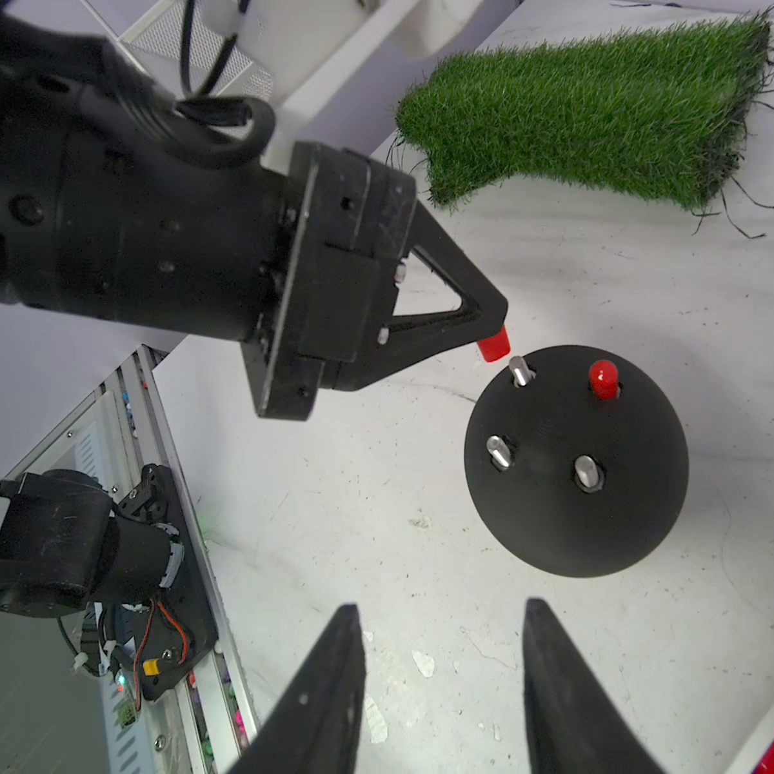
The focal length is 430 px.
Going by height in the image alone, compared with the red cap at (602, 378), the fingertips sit lower.
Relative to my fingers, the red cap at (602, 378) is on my right.
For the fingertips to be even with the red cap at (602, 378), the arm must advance 109 mm.
